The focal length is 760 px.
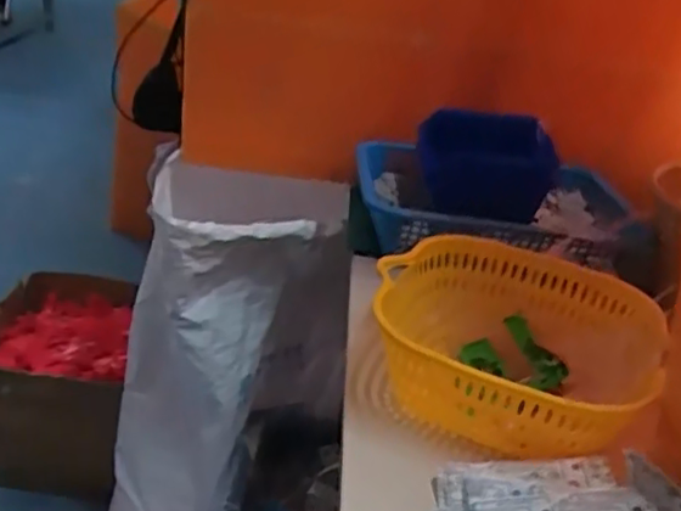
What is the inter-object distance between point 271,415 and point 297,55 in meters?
0.498

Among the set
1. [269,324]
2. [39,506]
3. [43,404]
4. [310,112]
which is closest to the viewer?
[310,112]

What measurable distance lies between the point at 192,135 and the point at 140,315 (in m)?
0.242

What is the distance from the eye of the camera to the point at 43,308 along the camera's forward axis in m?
1.428

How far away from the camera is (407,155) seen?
2.731 feet

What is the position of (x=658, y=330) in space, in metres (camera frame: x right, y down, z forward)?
(0.224, 0.053, 0.542)

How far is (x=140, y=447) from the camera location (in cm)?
108.5

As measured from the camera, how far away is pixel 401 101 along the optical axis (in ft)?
3.000

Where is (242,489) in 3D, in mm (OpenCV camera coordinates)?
(-117, 279, 898)

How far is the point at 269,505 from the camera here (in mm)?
890

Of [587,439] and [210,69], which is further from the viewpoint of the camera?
[210,69]

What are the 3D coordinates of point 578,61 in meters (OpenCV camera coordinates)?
(0.301, -0.246, 0.968)

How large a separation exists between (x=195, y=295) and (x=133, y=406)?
11.96 inches

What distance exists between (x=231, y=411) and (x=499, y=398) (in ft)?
1.719

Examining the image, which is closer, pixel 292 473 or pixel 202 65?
pixel 202 65

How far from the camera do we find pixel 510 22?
33.99 inches

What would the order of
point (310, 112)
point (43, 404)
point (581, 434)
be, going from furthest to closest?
point (43, 404) → point (310, 112) → point (581, 434)

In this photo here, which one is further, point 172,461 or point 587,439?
point 172,461

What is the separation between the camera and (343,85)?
0.847m

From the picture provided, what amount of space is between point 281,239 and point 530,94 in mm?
381

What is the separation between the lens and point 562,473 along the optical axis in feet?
1.541

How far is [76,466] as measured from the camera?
1351mm

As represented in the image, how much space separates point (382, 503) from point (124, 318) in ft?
3.595
